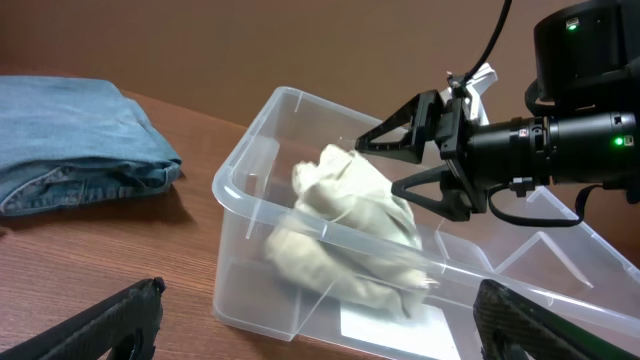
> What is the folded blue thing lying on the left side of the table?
Folded denim clothing
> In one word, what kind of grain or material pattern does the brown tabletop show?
Wood
> What's the depth of point x=393, y=48 in this frame, in meters?
That's 0.528 m.
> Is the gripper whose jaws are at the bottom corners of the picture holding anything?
No, nothing
